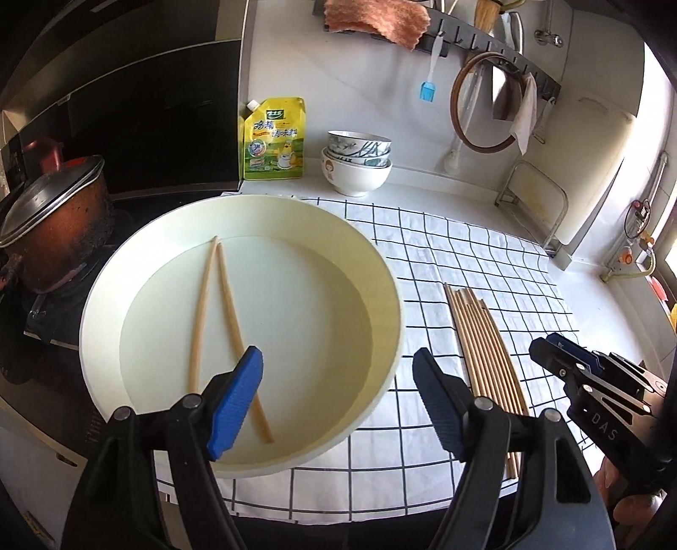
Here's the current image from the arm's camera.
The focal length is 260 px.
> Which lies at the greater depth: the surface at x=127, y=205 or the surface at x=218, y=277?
surface at x=127, y=205
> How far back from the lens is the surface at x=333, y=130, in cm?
47
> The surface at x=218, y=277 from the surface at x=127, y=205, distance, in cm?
37
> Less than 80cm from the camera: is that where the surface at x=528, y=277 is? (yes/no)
yes
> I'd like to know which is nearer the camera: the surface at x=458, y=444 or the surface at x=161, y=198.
surface at x=458, y=444
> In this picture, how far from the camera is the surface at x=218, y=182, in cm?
44
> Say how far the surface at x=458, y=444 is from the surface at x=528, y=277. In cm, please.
48
